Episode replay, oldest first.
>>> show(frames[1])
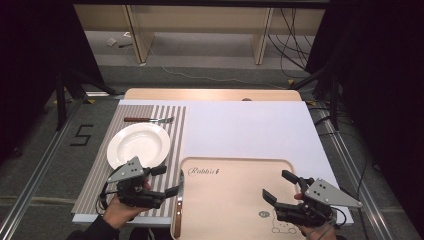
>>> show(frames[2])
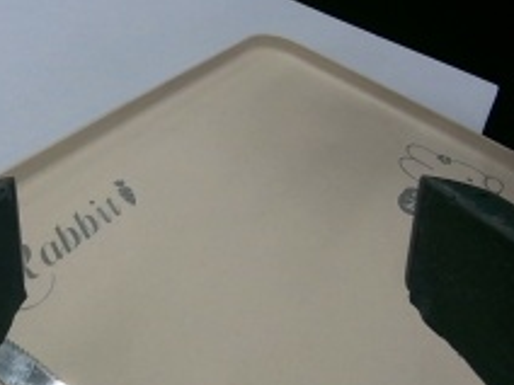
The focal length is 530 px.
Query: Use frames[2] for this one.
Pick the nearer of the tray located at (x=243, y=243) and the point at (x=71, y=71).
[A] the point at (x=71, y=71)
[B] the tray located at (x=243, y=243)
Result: B
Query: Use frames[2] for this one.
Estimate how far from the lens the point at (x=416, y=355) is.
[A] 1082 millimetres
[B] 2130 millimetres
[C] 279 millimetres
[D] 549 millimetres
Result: C
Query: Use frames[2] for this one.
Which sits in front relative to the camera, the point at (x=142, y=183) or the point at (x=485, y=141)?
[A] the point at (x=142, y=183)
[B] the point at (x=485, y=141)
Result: A
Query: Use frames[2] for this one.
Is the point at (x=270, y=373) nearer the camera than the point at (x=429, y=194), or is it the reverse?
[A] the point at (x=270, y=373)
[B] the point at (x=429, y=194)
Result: B
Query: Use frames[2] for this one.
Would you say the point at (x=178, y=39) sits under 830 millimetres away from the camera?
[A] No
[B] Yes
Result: B
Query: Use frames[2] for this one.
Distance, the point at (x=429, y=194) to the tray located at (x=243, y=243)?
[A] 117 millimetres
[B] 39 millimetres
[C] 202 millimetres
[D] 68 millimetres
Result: C
